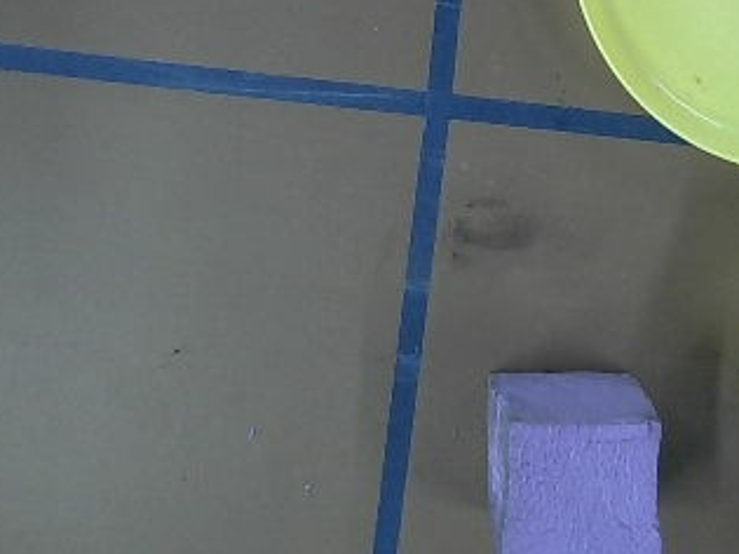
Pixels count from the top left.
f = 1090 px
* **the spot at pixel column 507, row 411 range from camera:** 15.6 in
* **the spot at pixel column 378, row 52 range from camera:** 16.5 in
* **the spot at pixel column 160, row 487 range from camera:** 18.0 in
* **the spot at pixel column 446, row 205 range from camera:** 16.9 in
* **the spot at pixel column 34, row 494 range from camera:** 18.2 in
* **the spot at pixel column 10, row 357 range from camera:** 17.8 in
